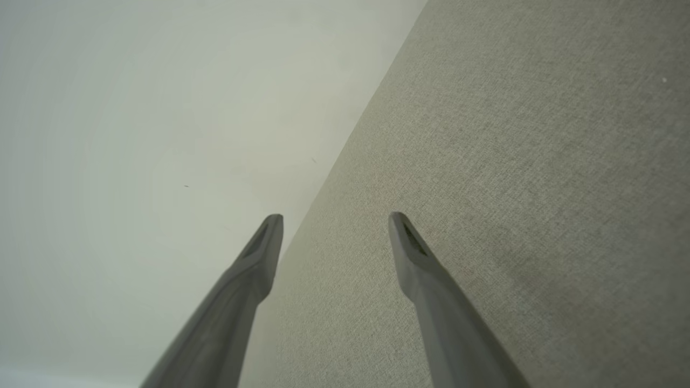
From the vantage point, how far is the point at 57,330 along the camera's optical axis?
79.0 cm

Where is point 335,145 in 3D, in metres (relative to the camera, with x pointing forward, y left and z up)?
(0.633, 0.027, 0.164)

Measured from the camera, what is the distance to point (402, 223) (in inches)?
4.04

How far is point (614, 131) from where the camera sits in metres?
0.120

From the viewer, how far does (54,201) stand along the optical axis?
60.4 cm

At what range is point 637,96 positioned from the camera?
4.51 inches

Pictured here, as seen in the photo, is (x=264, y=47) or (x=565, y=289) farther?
(x=264, y=47)

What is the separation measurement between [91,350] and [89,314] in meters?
0.192

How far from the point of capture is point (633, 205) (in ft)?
0.354

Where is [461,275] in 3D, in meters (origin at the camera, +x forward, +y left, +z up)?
(0.164, -0.072, -0.039)

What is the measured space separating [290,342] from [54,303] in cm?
91.5

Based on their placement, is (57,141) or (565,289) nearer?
(565,289)

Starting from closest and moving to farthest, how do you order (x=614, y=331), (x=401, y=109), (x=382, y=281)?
1. (x=614, y=331)
2. (x=382, y=281)
3. (x=401, y=109)

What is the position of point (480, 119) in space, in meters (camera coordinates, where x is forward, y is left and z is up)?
(0.188, -0.097, 0.068)

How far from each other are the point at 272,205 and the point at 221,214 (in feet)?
0.443

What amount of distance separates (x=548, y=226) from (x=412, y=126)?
16.2 centimetres

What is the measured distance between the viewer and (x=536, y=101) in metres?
0.157

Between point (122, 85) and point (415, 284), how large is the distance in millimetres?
690

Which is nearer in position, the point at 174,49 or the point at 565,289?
the point at 565,289

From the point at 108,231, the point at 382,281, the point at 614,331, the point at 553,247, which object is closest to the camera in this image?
the point at 614,331

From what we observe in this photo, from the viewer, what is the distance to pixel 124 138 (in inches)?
21.99

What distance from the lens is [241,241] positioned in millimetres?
735

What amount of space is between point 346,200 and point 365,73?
0.364 meters
